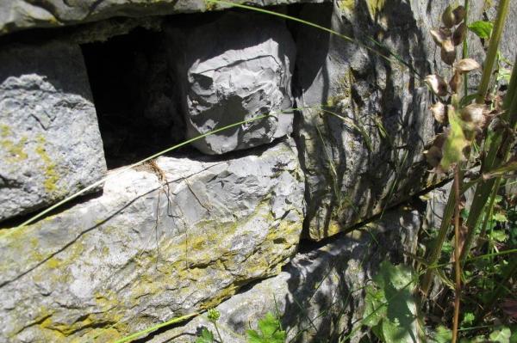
* **3D distance between the dark hole in wall seen at (133, 95) and the cracked stone seen at (234, 79):** 146 mm
* **further back: the green leaf seen at (453, 143) or the surface at (265, 88):** the surface at (265, 88)
* **3D dist the green leaf seen at (453, 143) to the surface at (212, 254):** 267 mm
